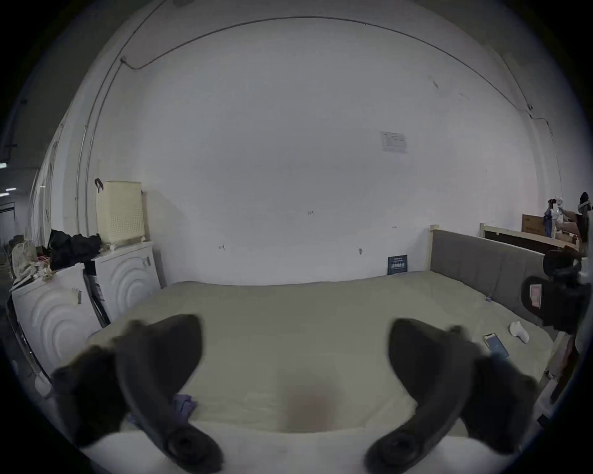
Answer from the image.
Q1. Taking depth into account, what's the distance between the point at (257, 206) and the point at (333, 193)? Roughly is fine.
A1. 0.50 m

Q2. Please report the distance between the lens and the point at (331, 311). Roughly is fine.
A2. 0.77 m

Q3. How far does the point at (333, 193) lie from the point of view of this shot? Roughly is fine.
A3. 1.11 m

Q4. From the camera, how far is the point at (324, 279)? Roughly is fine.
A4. 1.19 m

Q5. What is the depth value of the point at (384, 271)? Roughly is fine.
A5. 1.17 m

